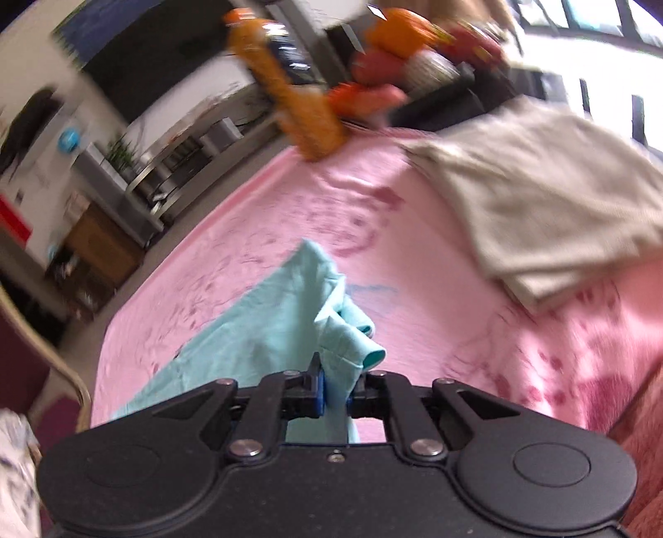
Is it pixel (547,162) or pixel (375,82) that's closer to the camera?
Between pixel (547,162) and pixel (375,82), the lens is nearest to pixel (547,162).
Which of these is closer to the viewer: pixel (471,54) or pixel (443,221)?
Between pixel (471,54) and pixel (443,221), the one closer to the camera is pixel (443,221).
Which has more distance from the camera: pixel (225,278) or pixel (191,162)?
Between pixel (225,278) and pixel (191,162), the one that lies farther from the camera is pixel (191,162).
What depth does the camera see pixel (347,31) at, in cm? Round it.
Pixel (347,31) is at a depth of 163 centimetres.
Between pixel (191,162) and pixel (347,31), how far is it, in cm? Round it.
Taking depth into account, pixel (347,31) and pixel (191,162) are 151 centimetres apart.
